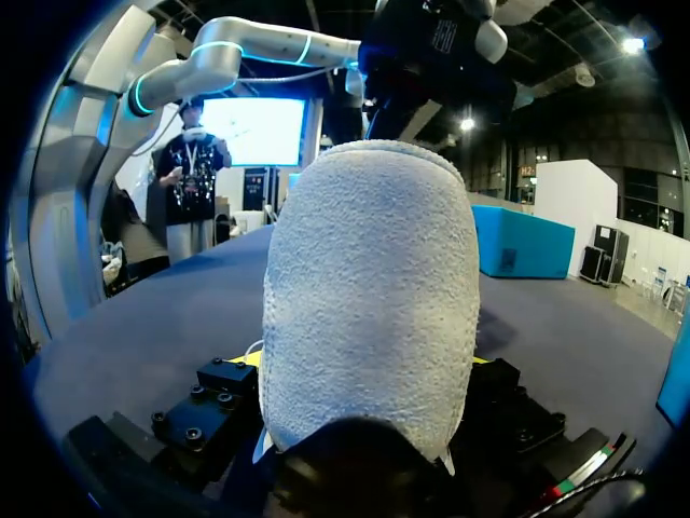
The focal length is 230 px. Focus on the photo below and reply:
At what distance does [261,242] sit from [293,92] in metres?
5.65

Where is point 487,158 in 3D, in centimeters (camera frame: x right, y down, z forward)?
(386.8, -323.8, 552.3)

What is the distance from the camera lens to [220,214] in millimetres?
3010

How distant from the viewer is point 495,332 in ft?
0.68

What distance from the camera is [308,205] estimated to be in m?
0.06

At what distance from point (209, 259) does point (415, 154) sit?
1.529ft

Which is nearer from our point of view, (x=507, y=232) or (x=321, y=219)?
(x=321, y=219)

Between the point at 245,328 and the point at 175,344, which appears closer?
the point at 175,344

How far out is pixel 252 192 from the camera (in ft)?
13.21

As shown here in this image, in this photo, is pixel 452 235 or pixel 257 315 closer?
pixel 452 235

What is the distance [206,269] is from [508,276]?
0.59m

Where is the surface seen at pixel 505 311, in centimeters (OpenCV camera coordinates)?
(19.8, 6.3, 26.0)

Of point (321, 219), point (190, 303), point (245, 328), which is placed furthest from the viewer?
point (190, 303)

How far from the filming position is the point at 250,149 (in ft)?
5.12

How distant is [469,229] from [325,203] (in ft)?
0.14

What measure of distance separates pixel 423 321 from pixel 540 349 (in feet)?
0.73

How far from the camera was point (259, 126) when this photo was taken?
1.52 meters

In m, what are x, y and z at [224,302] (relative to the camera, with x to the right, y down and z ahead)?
(-0.161, 0.045, 0.234)

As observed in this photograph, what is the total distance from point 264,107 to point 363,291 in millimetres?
2135

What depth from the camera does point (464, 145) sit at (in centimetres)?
590.7

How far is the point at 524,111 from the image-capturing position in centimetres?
367.8

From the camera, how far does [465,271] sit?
0.06 meters

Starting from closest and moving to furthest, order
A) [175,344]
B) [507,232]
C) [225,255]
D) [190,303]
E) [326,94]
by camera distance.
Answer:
[175,344]
[190,303]
[507,232]
[225,255]
[326,94]
